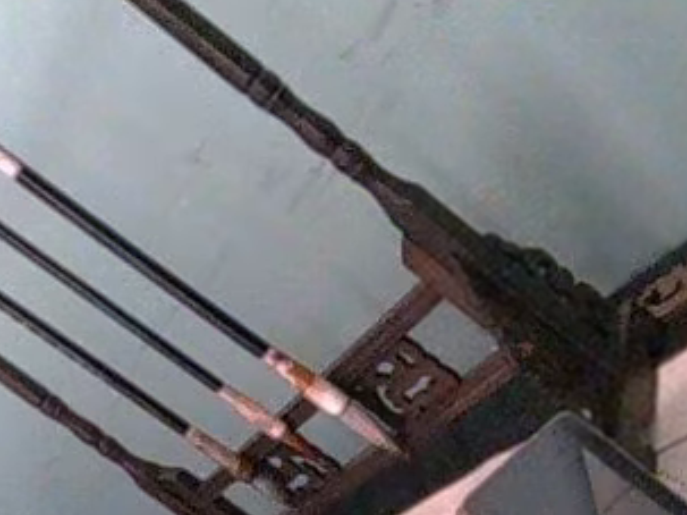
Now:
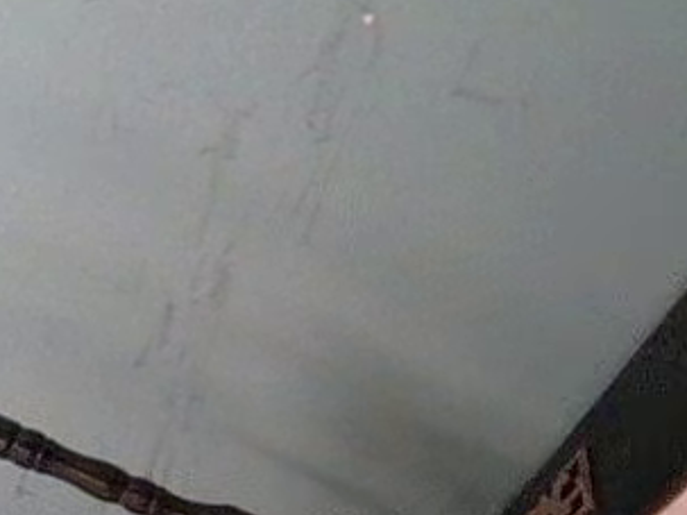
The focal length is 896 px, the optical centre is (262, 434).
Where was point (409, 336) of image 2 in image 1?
[606, 86]
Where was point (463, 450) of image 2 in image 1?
[615, 212]
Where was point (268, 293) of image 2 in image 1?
[490, 11]
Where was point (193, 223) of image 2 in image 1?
out of view
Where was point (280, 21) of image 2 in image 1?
out of view
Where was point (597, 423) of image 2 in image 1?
out of view
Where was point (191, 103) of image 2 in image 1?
out of view
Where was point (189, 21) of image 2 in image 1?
out of view
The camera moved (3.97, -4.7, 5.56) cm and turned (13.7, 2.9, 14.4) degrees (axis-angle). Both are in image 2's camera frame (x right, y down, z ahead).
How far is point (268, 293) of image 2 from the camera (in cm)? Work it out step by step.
Same point in image 1: (490, 11)
Lens distortion: small
With the camera's turn undone = (490, 11) rotated by (-13.7, -2.9, -14.4) degrees = (350, 218)
Parallax in x = 350 − 268 = 82 px
Pixels from centre = 350 − 262 = 88 px
Depth = (focal length × move right − pixels from centre × move ahead) ÷ parallax = (896 × 3.97 − 88 × 5.56) ÷ 82 = (3557.12 − 489.28) ÷ 82 = 3067.84 ÷ 82 = 37.4 cm
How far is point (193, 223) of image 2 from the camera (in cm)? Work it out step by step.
Same point in image 1: out of view, so can't triangulate
Depth by eye ≈ 36.1 cm
